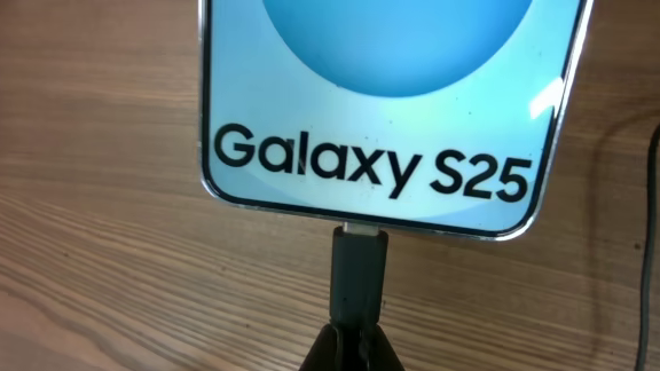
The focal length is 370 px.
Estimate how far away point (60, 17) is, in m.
0.418
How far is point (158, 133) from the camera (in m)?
0.361
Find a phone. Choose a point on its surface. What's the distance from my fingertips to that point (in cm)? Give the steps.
Where the fingertips would meet: pixel (351, 341), depth ≈ 9.5 cm
Phone: pixel (383, 102), depth ≈ 6.6 cm
Forward = object depth − fingertip depth = 6.6 − 9.5 = -2.9 cm
Right of the fingertips ≈ 0.6 cm
Down from the fingertips ≈ -5.3 cm
Total distance = √(forward² + right² + down²) = √((-2.9)² + 0.6² + (-5.3)²) = 6.1 cm
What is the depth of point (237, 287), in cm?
32.3
